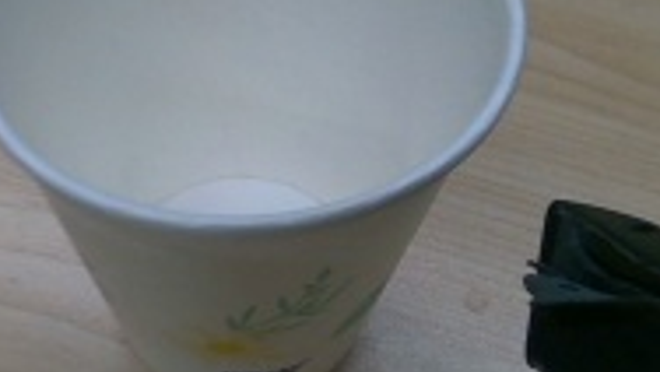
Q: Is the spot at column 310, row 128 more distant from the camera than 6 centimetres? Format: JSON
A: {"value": true}
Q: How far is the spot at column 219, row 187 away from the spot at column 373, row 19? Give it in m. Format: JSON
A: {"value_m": 0.058}
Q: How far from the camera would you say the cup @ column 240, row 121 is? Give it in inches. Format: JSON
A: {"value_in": 6.2}
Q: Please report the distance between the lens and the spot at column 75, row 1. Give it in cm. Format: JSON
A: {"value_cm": 11.6}
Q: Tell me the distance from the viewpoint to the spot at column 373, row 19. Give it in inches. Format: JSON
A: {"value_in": 5.2}
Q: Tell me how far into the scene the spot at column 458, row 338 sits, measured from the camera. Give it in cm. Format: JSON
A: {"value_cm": 16.4}
